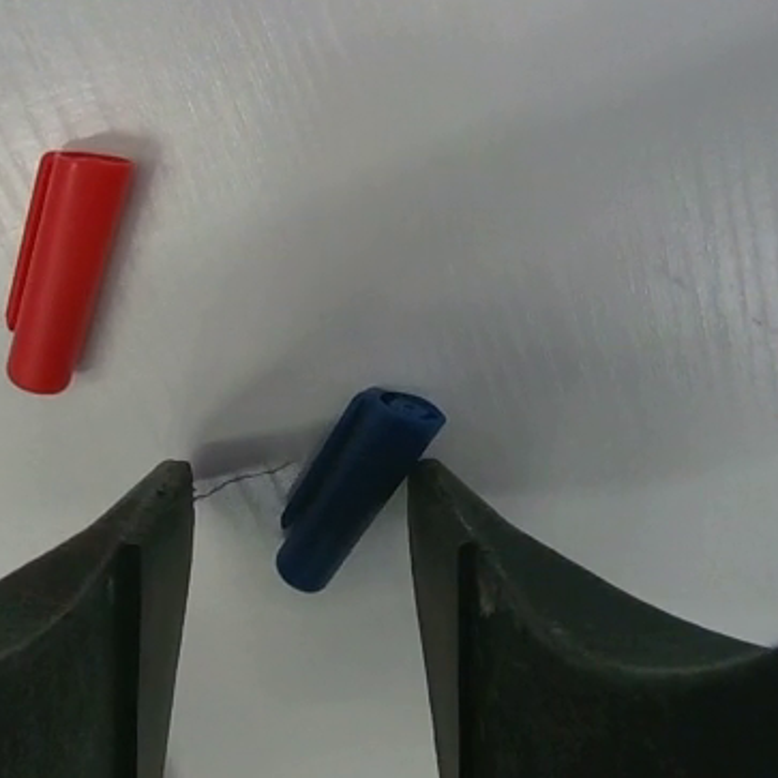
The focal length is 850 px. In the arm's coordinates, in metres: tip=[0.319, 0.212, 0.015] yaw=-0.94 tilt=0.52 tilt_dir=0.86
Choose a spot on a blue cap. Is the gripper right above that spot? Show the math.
Blue cap: pixel (354, 487)
Going straight down, the gripper lands at: (299, 478)
Gap right in the picture ≈ 0.010 m
Gap up in the picture ≈ 0.000 m
Picture right, in the arm's axes = (cos(yaw), sin(yaw)) = (cos(-0.94), sin(-0.94)) = (0.590, -0.808)
Picture up, in the arm's axes = (-sin(yaw), cos(yaw)) = (0.808, 0.590)
Move = gap right × picture right + gap up × picture up = 0.010 × (0.590, -0.808) + 0.000 × (0.808, 0.590) = (0.006, -0.008) m
New position = tip + move = (0.319, 0.212) + (0.006, -0.008) = (0.325, 0.204) m
Length of the move = √(0.006² + (-0.008)²) = 0.010 m
Lined up (within 0.02 m)? 0.010 < 0.02, so yes
